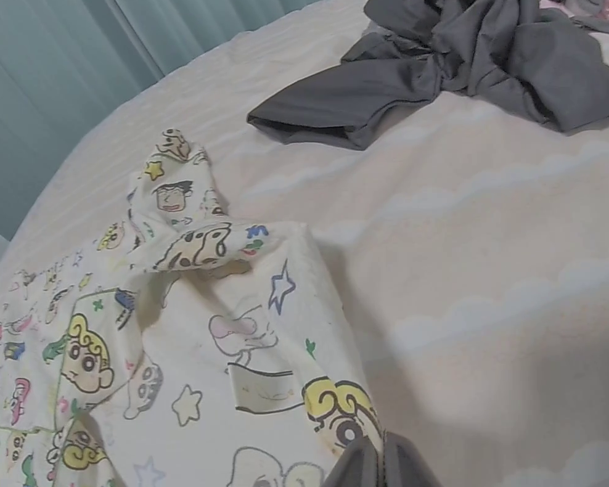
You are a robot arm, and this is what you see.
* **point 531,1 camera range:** 173 millimeters
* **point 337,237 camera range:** 189 millimeters
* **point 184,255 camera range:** 170 millimeters
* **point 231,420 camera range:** 128 millimeters
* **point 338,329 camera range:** 114 millimeters
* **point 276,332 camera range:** 135 millimeters
